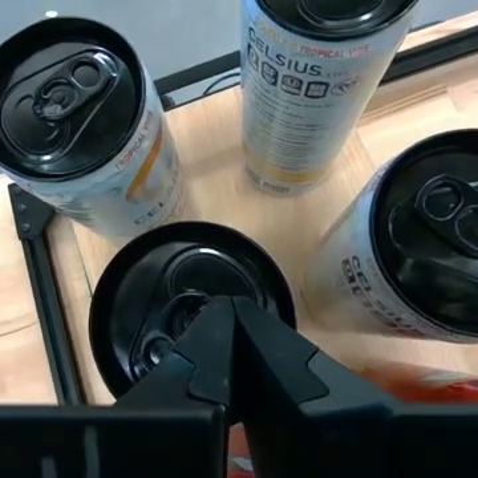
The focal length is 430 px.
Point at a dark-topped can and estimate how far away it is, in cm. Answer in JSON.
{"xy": [458, 258], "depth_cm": 10.7}
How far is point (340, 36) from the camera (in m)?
0.124
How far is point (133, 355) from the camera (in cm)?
11.3
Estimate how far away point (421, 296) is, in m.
0.106
